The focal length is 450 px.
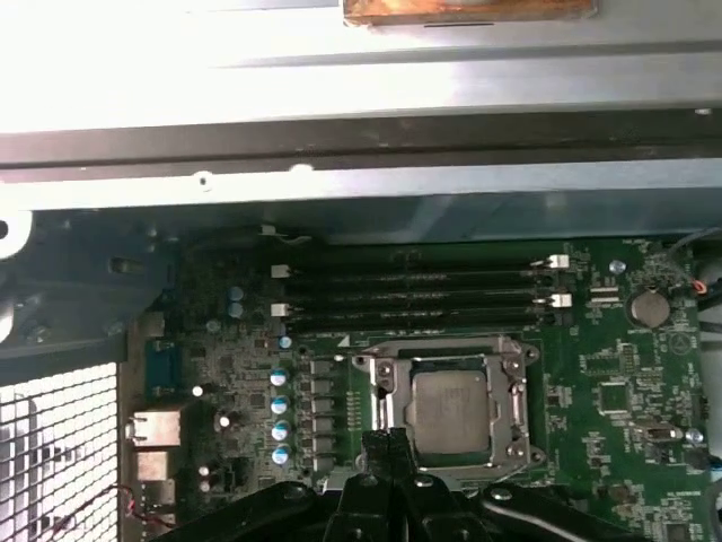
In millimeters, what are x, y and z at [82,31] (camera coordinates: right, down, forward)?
(-178, -158, 286)

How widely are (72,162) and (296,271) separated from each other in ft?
0.485

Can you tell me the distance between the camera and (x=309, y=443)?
0.802 feet

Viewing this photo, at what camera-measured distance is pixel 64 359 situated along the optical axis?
0.569 feet

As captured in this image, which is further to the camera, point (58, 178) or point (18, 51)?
point (18, 51)

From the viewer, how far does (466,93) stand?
281 millimetres

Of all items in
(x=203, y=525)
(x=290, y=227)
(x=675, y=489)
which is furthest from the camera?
(x=675, y=489)

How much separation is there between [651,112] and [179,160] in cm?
11.0

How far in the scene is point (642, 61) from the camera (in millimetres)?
281

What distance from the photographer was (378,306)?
0.815 feet

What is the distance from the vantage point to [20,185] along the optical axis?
0.104m

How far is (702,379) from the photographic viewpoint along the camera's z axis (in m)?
0.246

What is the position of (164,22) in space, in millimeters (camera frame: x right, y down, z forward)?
(-125, -163, 286)

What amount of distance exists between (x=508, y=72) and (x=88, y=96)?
0.267 meters

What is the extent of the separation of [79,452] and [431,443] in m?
0.164

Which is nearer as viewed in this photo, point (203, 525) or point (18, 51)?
point (203, 525)

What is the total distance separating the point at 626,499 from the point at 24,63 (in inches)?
17.55

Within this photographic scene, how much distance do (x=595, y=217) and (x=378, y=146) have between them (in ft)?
0.447

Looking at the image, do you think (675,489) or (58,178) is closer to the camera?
(58,178)

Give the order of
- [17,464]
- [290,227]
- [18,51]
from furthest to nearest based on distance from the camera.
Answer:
[18,51] > [290,227] > [17,464]

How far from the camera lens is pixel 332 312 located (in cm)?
24.8

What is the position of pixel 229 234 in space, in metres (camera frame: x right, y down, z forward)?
(-0.060, -0.019, 0.207)

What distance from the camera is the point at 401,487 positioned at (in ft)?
0.365
